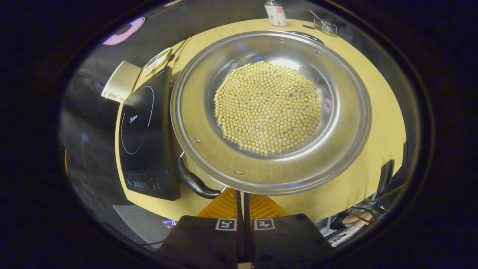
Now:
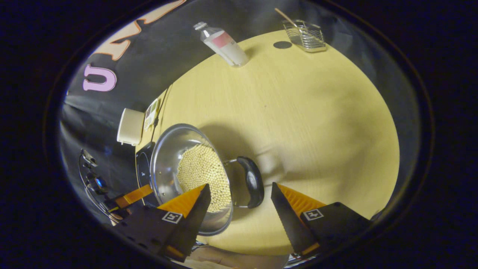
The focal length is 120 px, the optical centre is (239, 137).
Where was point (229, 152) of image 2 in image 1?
hidden
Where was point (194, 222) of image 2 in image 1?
on the gripper
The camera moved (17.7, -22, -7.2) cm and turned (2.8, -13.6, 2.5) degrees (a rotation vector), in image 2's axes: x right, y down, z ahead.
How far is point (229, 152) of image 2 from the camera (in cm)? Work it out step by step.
In image 1: hidden, so can't triangulate
Depth ≈ 24.4 cm
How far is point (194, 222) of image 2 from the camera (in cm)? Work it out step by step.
In image 1: it moves with the camera, so can't triangulate
Depth ≈ 7.2 cm
